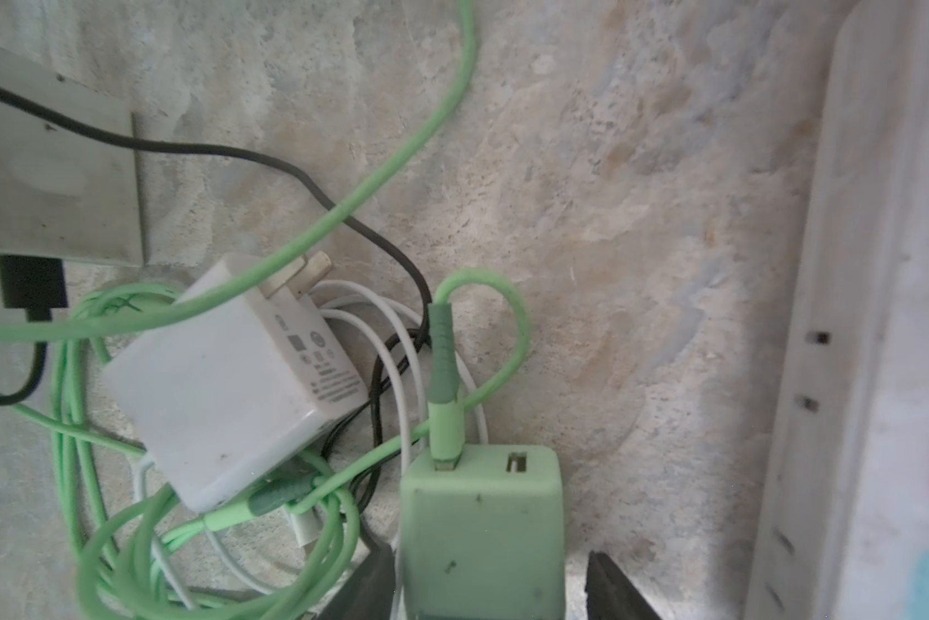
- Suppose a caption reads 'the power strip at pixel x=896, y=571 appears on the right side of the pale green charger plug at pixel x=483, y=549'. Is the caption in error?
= no
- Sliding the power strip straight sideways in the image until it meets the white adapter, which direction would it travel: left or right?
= left
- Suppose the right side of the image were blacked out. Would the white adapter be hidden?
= no
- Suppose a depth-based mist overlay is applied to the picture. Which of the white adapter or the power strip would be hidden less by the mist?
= the power strip
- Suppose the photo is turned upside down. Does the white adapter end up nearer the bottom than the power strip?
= yes
